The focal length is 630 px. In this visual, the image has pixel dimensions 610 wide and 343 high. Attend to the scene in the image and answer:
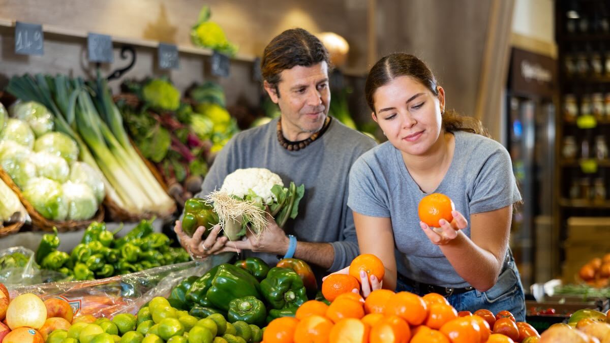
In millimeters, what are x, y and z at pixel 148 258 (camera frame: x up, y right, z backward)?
(-373, -668, -2703)

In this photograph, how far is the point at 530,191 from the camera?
6520 millimetres

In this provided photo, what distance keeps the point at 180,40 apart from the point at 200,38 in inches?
10.4

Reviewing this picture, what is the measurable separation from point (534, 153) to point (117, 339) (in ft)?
18.5

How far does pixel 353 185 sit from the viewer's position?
215 cm

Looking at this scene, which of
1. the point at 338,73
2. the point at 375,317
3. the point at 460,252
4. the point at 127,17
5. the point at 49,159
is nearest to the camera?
the point at 375,317

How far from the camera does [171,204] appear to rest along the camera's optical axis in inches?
138

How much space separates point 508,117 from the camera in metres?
5.71

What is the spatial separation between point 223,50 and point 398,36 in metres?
2.05

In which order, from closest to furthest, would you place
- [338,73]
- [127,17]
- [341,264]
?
[341,264]
[127,17]
[338,73]

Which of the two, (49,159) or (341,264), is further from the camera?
(49,159)

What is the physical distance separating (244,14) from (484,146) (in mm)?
3106

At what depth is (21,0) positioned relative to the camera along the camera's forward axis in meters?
3.37

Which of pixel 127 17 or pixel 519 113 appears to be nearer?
pixel 127 17

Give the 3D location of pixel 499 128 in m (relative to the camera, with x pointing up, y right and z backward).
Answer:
(0.37, 1.69, -5.50)

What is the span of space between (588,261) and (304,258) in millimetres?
5267

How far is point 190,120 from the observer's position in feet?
13.3

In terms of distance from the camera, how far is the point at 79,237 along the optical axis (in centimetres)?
294

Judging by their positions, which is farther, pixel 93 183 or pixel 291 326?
pixel 93 183

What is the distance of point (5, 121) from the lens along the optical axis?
9.78 feet

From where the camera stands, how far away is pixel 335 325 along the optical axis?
1362 mm

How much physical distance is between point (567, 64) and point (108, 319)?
6651mm

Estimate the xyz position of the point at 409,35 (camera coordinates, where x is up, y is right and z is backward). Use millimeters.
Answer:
(1201, 921, -5594)
